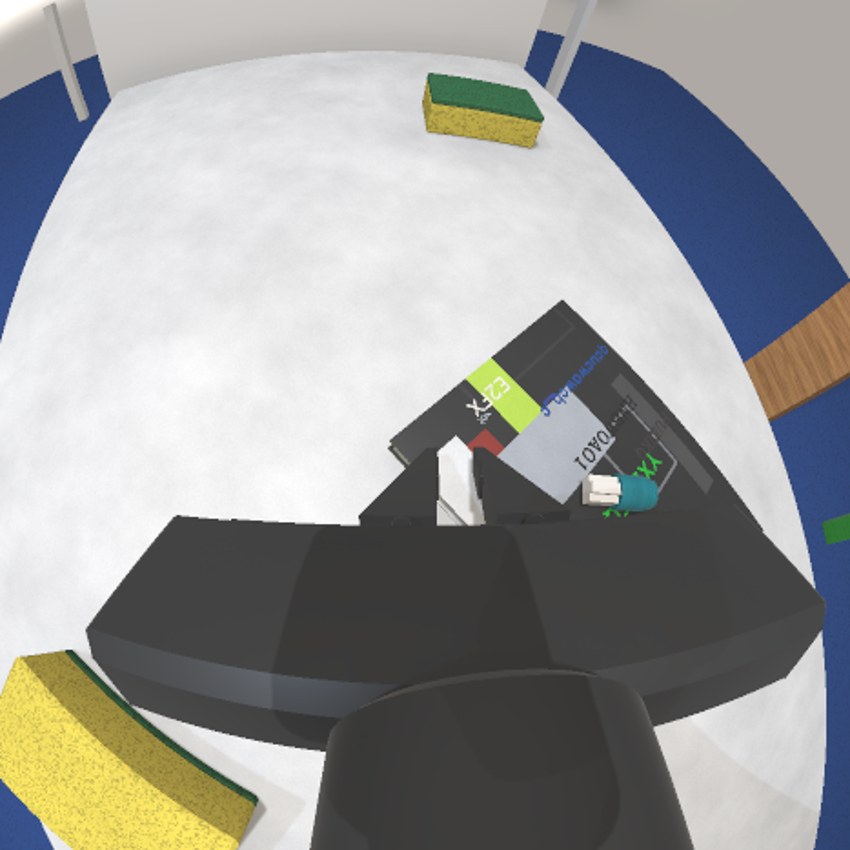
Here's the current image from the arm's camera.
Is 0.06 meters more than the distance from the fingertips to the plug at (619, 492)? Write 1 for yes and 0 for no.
0
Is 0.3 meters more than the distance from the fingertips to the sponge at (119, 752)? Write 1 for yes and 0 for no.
1
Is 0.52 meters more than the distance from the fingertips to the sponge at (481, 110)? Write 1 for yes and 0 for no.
1
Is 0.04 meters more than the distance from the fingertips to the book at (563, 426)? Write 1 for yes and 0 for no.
0
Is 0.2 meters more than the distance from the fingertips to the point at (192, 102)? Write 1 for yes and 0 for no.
0
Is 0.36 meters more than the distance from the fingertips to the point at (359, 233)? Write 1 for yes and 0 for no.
1
